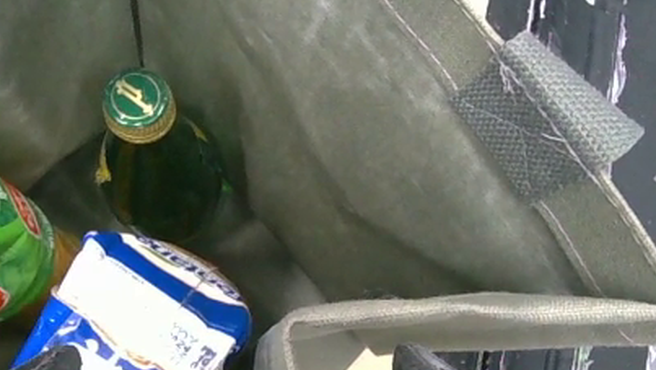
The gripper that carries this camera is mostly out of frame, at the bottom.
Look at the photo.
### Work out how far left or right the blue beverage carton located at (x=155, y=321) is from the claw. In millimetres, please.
Left 25 millimeters.

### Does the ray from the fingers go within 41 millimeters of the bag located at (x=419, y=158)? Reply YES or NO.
NO.

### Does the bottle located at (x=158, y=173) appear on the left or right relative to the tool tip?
Left.

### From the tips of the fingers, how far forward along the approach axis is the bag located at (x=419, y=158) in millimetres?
~89 millimeters.

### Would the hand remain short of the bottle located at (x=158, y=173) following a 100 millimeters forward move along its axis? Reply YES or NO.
YES.

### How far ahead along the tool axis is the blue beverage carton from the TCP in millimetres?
~30 millimeters.

